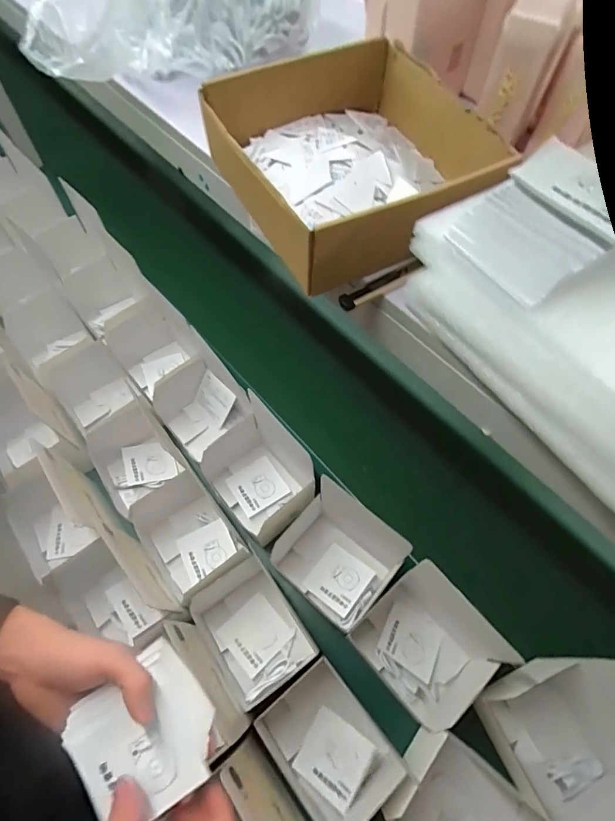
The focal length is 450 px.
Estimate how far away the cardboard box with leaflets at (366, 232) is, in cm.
39.2
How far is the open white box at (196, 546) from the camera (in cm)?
67.9
